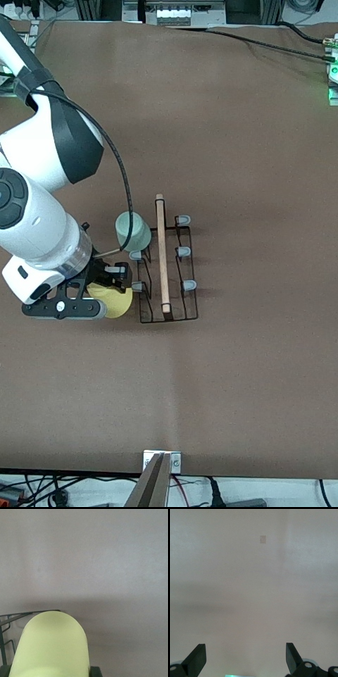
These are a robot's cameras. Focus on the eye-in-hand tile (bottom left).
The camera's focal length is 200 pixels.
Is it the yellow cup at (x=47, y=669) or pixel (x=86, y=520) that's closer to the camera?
yellow cup at (x=47, y=669)
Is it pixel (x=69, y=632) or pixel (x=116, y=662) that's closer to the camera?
pixel (x=69, y=632)
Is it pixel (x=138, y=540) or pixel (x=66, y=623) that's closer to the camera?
pixel (x=66, y=623)
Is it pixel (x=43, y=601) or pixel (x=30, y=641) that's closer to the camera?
pixel (x=30, y=641)
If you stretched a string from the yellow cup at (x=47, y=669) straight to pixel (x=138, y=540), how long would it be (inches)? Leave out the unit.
11.7
